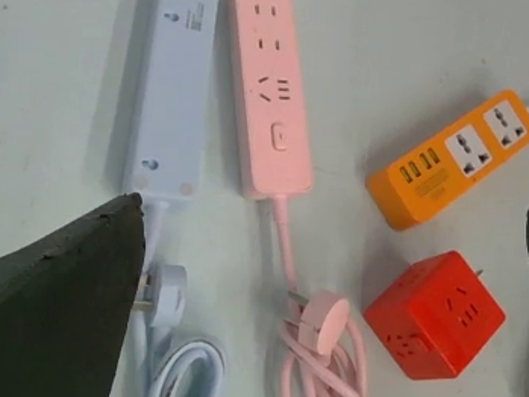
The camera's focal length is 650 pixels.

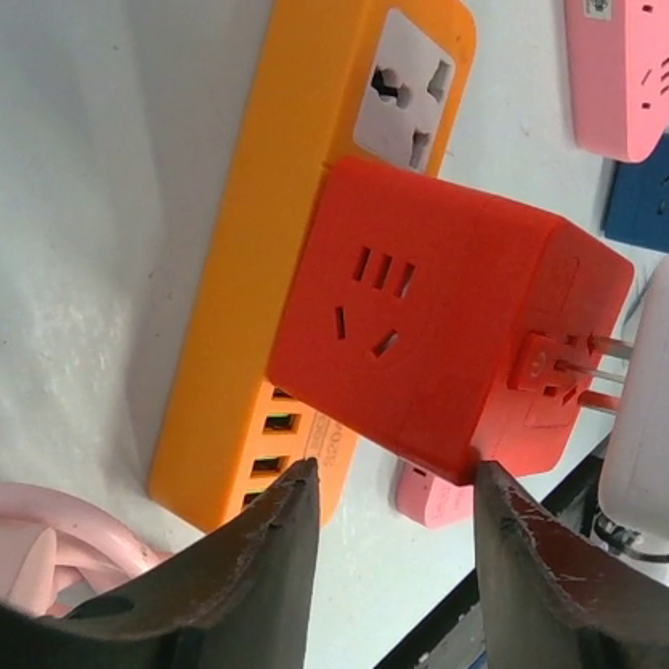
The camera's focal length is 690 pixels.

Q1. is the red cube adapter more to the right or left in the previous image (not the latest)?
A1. right

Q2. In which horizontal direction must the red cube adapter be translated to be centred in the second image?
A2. left

